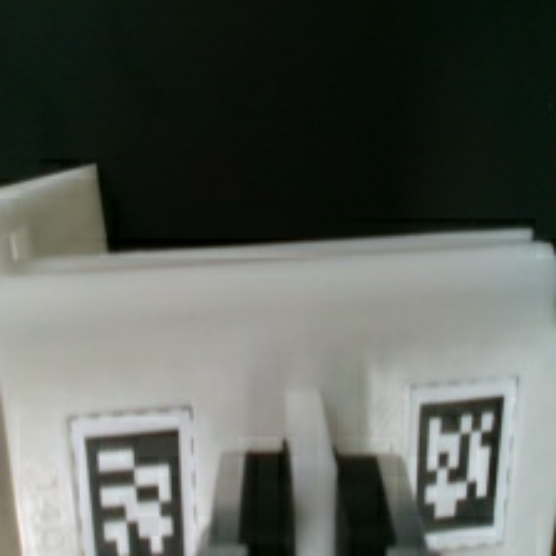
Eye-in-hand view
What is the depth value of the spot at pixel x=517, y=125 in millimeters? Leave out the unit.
145
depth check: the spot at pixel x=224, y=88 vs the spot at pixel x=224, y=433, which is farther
spot at pixel x=224, y=88
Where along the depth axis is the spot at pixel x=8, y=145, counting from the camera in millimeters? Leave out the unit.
130
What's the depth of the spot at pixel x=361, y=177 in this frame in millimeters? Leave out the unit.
142
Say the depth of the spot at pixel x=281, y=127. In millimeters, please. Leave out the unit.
137
